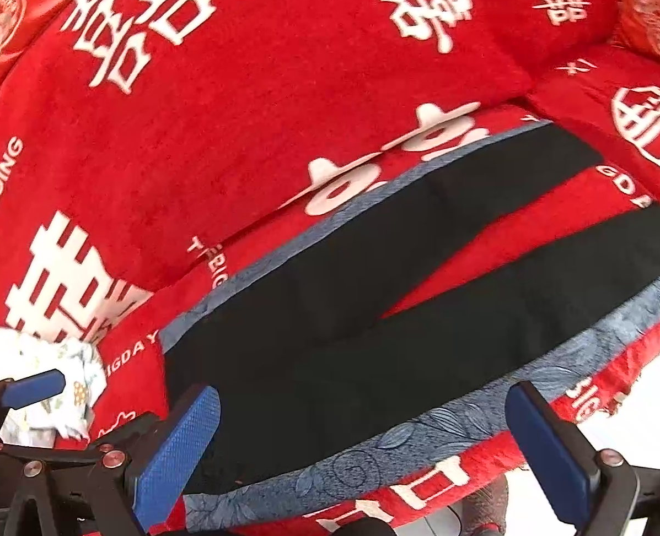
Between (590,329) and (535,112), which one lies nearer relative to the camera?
(590,329)

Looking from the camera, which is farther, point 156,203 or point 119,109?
point 156,203

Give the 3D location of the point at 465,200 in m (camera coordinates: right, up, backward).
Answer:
(0.184, 0.095, -0.435)

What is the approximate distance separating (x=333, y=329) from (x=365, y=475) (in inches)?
7.18

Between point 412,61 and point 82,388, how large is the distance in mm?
893

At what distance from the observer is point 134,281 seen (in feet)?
1.987

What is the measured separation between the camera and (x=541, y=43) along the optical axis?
18.70 inches

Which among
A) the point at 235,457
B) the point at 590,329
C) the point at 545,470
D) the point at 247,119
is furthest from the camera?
the point at 247,119

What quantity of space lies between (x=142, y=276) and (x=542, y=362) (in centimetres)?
68.3

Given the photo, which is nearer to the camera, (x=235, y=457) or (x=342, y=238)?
(x=235, y=457)

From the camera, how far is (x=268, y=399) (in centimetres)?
40.9

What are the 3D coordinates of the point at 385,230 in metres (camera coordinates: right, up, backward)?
(0.077, 0.052, -0.465)

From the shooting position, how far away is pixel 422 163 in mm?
504

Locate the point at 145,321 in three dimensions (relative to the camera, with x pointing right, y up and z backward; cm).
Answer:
(-38.7, -10.5, -62.8)

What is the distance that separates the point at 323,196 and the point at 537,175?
34.5 centimetres

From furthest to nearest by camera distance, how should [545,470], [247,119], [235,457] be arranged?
[247,119] → [235,457] → [545,470]

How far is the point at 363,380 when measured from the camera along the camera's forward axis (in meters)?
0.372

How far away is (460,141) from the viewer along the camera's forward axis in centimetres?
51.2

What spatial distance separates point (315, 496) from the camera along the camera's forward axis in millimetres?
333

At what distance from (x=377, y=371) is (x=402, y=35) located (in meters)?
0.507

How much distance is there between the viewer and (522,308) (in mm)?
335

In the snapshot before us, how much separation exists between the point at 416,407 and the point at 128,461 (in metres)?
0.323

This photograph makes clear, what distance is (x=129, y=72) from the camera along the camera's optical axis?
0.386 m
